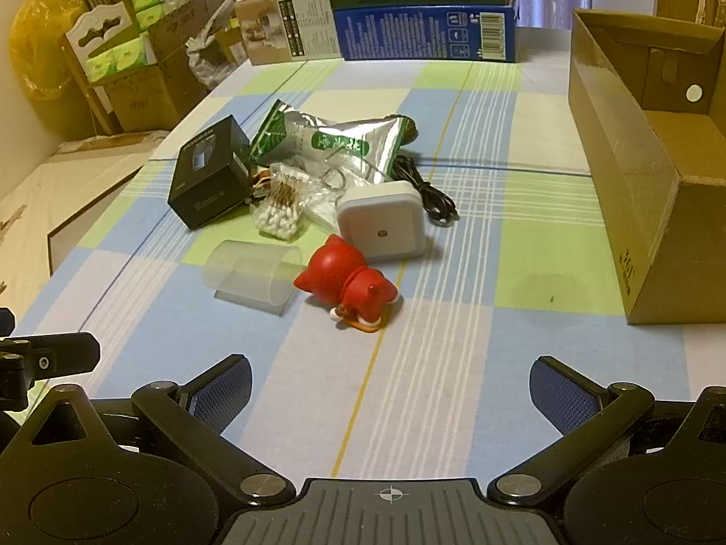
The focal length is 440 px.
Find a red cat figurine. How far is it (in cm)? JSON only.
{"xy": [337, 276], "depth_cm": 30.7}
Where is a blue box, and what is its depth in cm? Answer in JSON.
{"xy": [477, 31], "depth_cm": 57.3}
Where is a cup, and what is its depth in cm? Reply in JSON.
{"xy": [250, 273], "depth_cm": 33.1}
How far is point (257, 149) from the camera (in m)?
0.494
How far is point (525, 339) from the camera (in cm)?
28.7
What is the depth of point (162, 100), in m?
1.162
